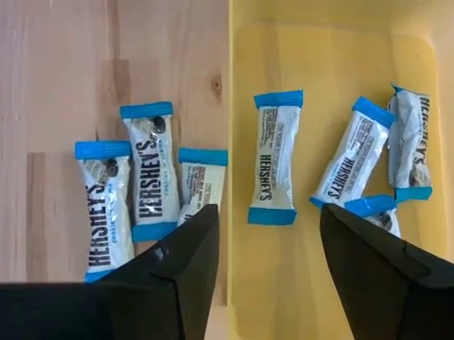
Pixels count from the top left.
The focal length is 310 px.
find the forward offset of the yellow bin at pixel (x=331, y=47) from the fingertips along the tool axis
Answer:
Still 6.3 in.
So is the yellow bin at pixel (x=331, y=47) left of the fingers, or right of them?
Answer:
Right, that's it.
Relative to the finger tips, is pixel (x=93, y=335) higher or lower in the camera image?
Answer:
Pixel (x=93, y=335) is lower in the camera image.
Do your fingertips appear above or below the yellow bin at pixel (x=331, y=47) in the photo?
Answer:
In the photo, the fingertips are below the yellow bin at pixel (x=331, y=47).
